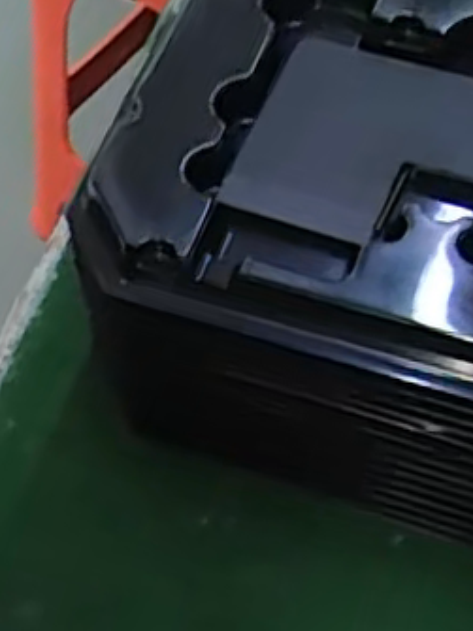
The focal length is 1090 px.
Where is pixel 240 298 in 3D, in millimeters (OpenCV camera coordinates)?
(1, -3, 232)

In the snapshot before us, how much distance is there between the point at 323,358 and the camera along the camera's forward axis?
9.36 inches

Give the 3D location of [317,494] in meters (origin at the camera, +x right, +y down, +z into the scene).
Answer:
(0.021, 0.047, 0.285)

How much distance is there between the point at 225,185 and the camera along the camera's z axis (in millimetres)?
249

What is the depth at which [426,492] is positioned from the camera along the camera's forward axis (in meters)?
0.267

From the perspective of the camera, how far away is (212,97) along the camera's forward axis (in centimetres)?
25.5

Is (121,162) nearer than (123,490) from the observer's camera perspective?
Yes

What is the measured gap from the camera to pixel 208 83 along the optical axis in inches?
10.10

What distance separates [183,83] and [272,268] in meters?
0.054

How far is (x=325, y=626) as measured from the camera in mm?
264

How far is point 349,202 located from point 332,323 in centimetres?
3.2

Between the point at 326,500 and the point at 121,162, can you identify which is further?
the point at 326,500

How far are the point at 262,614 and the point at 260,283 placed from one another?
88 millimetres

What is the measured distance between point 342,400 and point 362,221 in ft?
0.134

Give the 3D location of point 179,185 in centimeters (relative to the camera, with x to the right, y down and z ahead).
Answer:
(-1.3, -2.9, 24.2)

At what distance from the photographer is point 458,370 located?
227 mm

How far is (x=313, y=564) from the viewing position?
0.901ft

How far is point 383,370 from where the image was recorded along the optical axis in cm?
23.5
